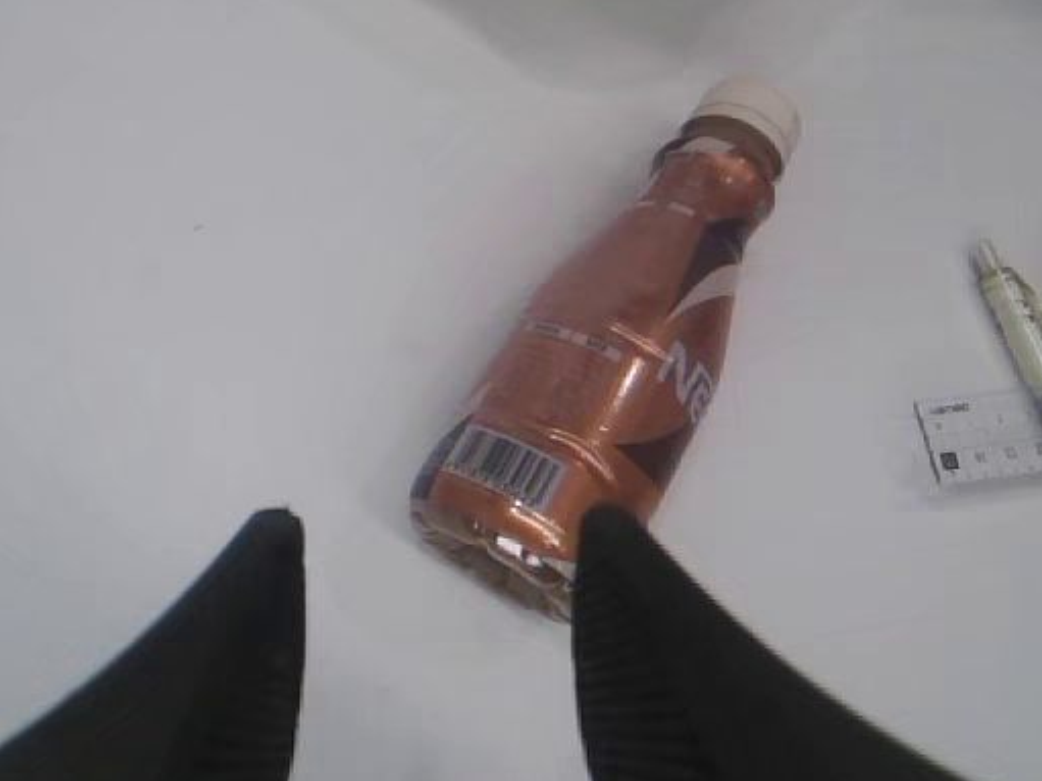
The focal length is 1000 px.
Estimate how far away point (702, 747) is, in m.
0.07
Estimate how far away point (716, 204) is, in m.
0.28
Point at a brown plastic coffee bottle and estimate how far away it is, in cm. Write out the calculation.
Position in the image: (596, 398)
Edges: (545, 282), (714, 392)
Size in pixels = sqrt((714 - 545)^2 + (392 - 282)^2) = 202 px
Physical size ≈ 5.2 cm
Depth = focal length * physical size / size in pixels = 1000 * 5.2 / 202 = 25.7 cm
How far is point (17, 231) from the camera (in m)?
0.30
